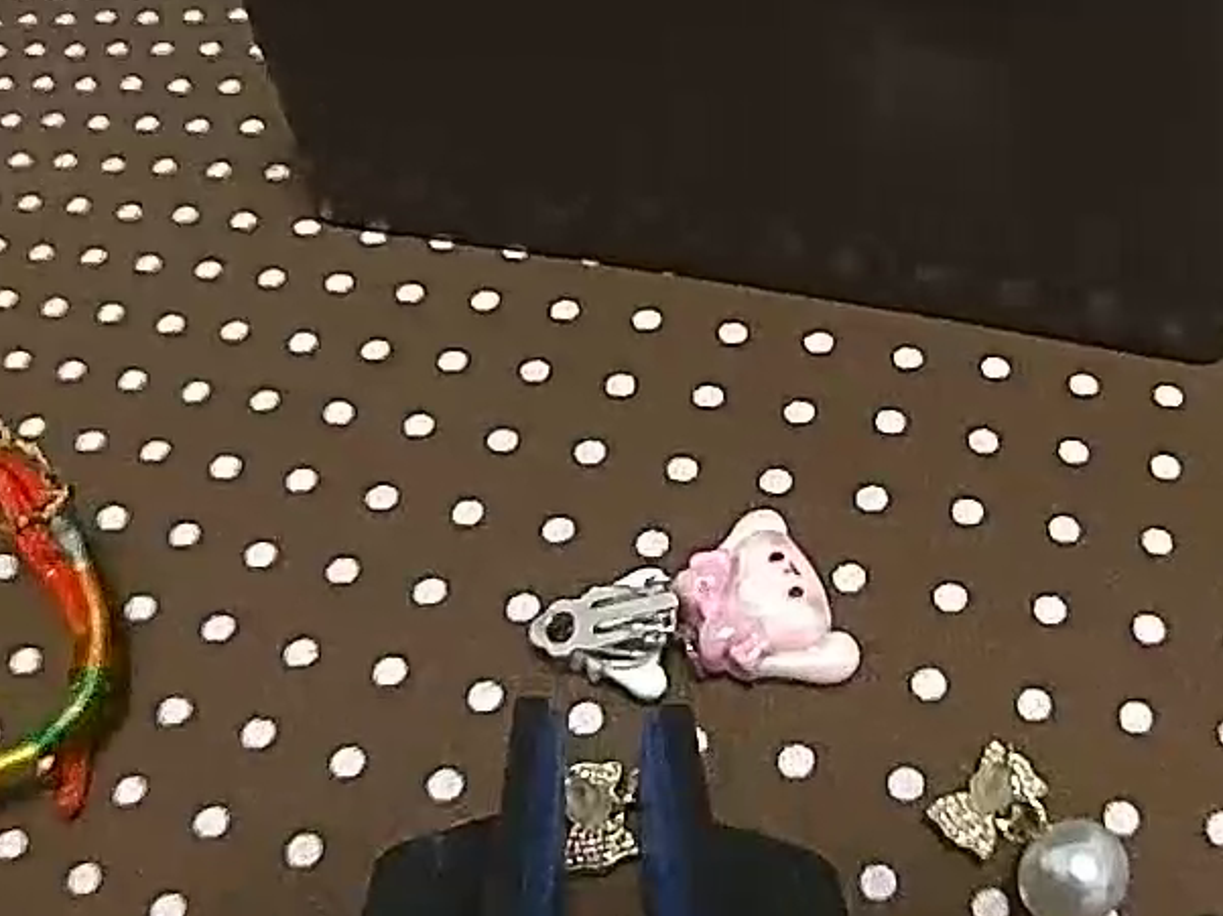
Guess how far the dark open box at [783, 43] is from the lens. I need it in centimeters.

13.8

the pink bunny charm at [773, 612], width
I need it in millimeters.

17

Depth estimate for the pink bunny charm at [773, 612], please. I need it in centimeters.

13.3

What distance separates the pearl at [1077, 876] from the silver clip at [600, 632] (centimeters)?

5.7

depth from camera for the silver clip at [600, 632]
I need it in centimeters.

13.6

